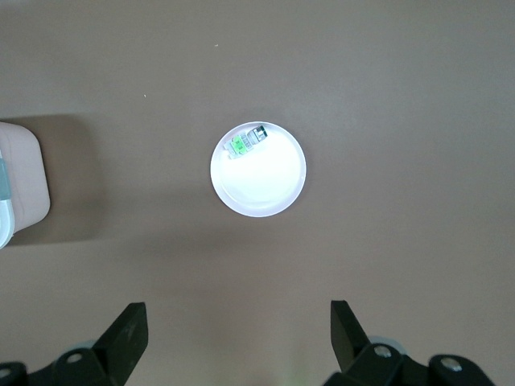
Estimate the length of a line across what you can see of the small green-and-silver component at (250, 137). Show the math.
Actual span ≈ 7.9 cm
Edges: (228, 152), (264, 129)
Span in pixels = √((264 − 228)² + (152 − 129)²) = 43 px
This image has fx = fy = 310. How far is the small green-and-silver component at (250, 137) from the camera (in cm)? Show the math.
Depth = focal length × actual span ÷ span in pixels = 310 × 7.9 ÷ 43 = 57.0 cm
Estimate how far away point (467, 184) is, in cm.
61.7
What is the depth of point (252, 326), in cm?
67.3
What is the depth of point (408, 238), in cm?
63.6
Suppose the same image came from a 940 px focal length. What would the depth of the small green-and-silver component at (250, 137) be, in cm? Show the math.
Depth = focal length × actual span ÷ span in pixels = 940 × 7.9 ÷ 43 = 172.7 cm
